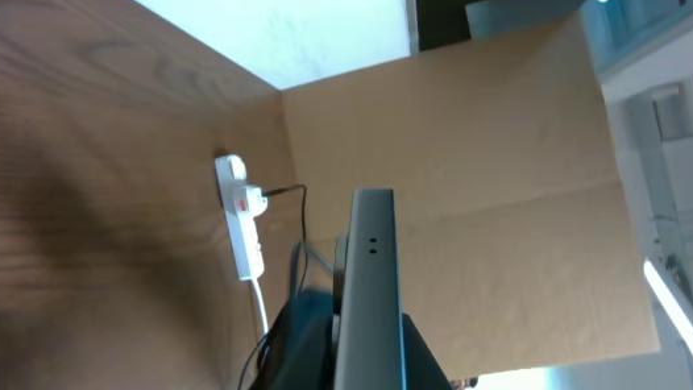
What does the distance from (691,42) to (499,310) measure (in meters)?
1.604

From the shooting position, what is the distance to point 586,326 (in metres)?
0.965

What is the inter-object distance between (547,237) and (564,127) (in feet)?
0.867

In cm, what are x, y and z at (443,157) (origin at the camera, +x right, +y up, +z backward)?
(24.0, 9.3, -104.9)

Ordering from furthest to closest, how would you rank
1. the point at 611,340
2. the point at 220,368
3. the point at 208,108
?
the point at 611,340
the point at 208,108
the point at 220,368

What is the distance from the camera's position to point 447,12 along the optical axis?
104.7cm

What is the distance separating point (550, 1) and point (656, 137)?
7.446 ft

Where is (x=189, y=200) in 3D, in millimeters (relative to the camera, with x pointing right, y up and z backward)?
(-227, -8, -629)

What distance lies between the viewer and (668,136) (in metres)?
2.615

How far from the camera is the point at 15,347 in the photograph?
34.1cm

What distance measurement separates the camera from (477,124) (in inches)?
40.46

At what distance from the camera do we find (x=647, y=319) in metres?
0.932

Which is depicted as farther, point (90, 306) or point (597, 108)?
point (597, 108)

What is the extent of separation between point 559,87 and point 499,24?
21.0cm

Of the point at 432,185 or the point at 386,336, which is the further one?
the point at 432,185

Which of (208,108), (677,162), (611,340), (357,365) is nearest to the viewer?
(357,365)

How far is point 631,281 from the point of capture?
943mm

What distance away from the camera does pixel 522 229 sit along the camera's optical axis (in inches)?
39.57

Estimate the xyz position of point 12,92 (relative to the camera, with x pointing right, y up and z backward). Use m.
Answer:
(-0.294, 0.090, -0.384)

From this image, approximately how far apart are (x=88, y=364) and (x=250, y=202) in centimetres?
34.9

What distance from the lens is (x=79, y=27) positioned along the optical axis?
481 mm

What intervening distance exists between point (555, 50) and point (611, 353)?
0.714m

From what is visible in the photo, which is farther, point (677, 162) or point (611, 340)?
point (677, 162)
